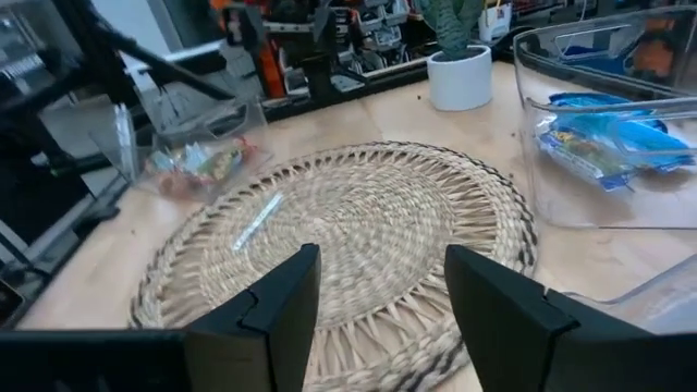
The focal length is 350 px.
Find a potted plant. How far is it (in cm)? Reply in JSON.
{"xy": [461, 64], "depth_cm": 49.3}
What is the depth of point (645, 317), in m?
0.210
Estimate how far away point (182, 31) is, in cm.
426.9
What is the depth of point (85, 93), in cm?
64.5
